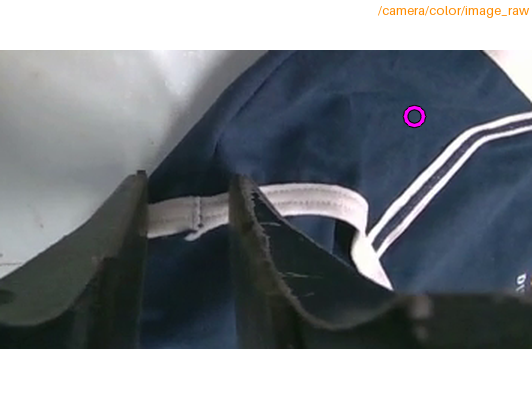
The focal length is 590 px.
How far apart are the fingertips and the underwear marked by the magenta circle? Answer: 7.4 centimetres
